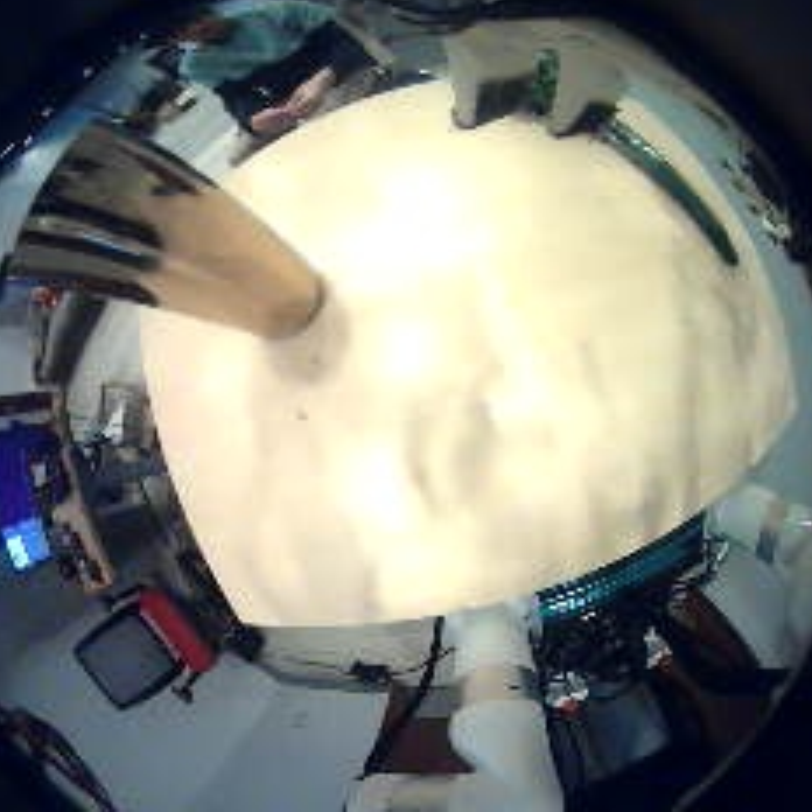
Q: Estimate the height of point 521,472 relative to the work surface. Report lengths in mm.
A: 0 millimetres
